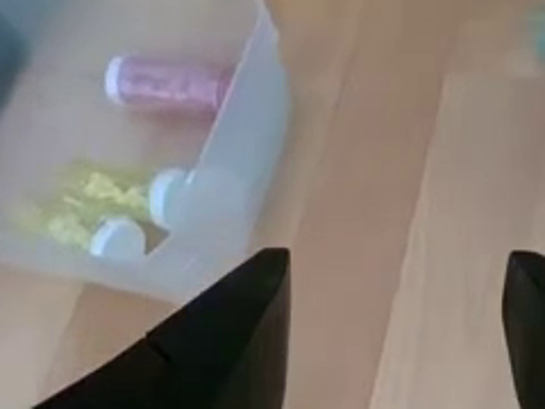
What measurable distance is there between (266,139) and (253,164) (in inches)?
0.60

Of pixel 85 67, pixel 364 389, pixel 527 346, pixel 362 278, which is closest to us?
pixel 527 346

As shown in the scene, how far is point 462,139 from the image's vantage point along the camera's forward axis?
312 millimetres

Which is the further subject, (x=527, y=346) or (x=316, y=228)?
(x=316, y=228)

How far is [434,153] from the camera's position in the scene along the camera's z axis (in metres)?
0.314

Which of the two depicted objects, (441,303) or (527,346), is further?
(441,303)

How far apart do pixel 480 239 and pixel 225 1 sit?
5.72 inches

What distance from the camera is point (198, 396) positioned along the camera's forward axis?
6.6 centimetres

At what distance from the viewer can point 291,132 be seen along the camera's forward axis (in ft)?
1.127

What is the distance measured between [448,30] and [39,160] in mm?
214

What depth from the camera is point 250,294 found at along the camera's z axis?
90 millimetres

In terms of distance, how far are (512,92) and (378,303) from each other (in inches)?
4.38

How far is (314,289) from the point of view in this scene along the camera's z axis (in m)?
0.304

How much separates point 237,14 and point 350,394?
0.539 feet

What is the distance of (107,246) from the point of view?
33.4cm

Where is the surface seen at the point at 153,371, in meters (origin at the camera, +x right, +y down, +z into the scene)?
(-0.011, 0.016, 0.071)

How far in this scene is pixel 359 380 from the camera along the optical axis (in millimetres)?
281

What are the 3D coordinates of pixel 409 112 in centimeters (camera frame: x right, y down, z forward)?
(6.3, -4.2, 32.7)

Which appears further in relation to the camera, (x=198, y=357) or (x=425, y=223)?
(x=425, y=223)

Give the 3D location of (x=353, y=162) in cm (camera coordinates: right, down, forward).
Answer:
(3.6, -1.9, 32.6)

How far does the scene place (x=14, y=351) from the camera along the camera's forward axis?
1.112ft

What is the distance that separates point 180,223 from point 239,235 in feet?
0.170

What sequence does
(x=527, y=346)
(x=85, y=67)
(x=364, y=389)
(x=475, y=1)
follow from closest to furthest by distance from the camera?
(x=527, y=346), (x=364, y=389), (x=475, y=1), (x=85, y=67)
